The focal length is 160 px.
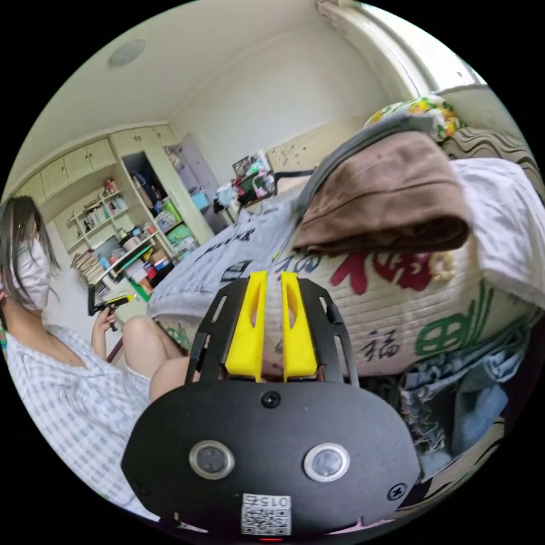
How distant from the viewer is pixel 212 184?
103.38 inches

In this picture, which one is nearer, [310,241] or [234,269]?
[310,241]

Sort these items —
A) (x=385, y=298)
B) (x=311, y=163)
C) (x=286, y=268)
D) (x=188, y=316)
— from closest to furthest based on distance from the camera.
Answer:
(x=385, y=298) < (x=286, y=268) < (x=188, y=316) < (x=311, y=163)

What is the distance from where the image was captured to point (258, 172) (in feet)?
6.252

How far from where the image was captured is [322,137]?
1629 millimetres

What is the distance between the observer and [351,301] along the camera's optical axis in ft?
0.705

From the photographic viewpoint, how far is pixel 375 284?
0.203 meters

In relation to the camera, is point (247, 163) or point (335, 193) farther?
point (247, 163)

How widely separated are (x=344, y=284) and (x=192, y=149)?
3541 mm

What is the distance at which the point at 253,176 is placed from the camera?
1.981 m

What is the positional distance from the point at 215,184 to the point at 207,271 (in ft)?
9.535

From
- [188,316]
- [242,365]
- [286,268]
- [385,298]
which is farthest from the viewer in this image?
[188,316]

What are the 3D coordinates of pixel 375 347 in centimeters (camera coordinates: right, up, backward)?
(15.7, -10.9, -20.3)

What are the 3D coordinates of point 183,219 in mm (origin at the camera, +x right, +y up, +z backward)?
(-1502, 934, -2325)

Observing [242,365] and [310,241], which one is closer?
[242,365]

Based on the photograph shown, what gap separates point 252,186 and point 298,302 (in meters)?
2.378

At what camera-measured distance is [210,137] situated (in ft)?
6.711

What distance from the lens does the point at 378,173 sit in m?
0.192

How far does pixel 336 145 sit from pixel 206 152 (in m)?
2.199

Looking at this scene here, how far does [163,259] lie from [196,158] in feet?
6.600

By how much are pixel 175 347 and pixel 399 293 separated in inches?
28.25

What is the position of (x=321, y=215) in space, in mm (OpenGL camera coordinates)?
(93, 119, -292)

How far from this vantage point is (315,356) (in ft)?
0.209
